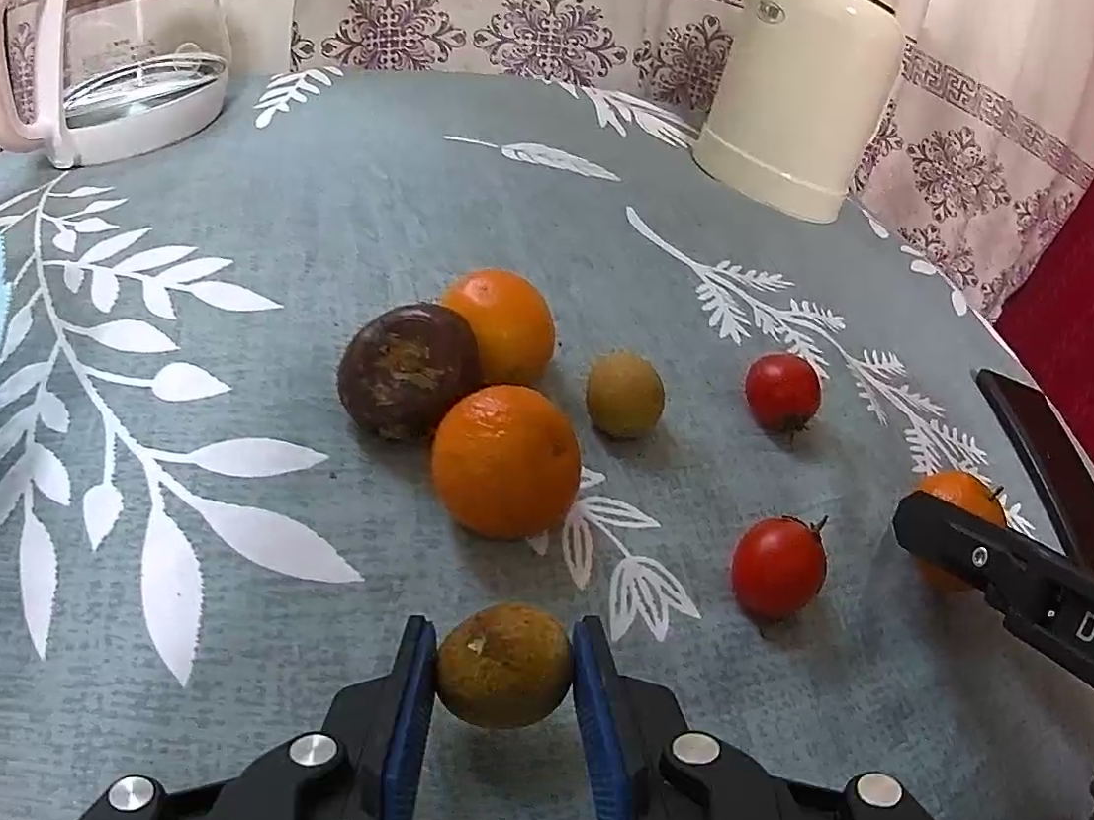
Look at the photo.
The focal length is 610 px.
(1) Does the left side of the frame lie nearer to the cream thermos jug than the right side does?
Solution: no
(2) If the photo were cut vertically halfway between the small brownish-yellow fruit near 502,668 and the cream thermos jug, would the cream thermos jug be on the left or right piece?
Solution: right
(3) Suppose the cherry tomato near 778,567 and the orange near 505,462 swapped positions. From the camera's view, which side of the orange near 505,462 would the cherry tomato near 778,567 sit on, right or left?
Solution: left
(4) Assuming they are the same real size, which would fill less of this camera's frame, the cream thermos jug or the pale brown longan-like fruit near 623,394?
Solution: the cream thermos jug
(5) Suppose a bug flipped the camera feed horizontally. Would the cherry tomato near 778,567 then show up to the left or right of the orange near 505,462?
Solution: left
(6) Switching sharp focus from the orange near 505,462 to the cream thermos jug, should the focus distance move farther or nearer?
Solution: farther
